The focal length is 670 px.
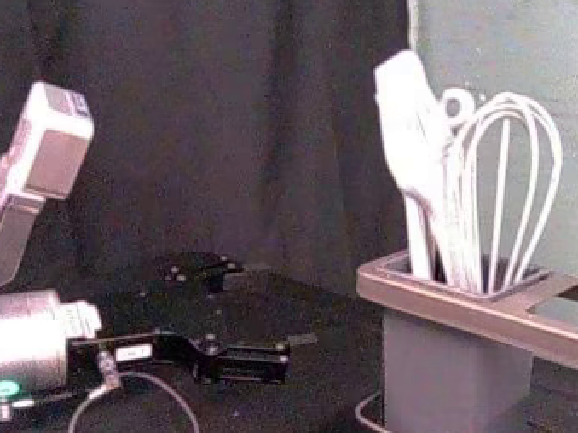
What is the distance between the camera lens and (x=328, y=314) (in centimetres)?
69.9

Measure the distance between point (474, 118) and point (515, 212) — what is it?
0.651 metres

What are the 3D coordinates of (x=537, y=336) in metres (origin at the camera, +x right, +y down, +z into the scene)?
(0.094, 0.046, 0.262)

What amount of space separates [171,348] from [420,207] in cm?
16.5

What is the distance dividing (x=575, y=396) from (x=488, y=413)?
10.06 inches

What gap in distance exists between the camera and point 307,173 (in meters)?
0.948

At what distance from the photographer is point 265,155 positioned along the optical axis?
35.62 inches

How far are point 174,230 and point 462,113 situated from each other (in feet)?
1.975

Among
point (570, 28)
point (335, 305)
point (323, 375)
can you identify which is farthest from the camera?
point (570, 28)

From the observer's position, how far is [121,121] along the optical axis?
798mm

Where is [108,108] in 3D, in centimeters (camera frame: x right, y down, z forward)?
(-21.3, -12.7, 78.5)

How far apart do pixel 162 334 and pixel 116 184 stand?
46.3 centimetres

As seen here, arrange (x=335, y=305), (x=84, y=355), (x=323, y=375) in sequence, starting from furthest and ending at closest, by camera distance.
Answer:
(x=335, y=305), (x=323, y=375), (x=84, y=355)

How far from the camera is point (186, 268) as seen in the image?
0.450 m

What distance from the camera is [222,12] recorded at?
0.835 metres

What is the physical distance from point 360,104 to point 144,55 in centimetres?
30.6

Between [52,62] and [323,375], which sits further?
[52,62]

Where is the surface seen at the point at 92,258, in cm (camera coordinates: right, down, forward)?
(-24.4, 5.2, 81.5)

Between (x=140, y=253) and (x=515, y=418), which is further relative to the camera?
(x=140, y=253)

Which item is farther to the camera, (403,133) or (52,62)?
(52,62)

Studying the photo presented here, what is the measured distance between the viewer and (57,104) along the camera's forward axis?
0.969ft

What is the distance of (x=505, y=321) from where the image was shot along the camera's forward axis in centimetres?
27.2

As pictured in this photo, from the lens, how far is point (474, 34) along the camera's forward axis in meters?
0.897
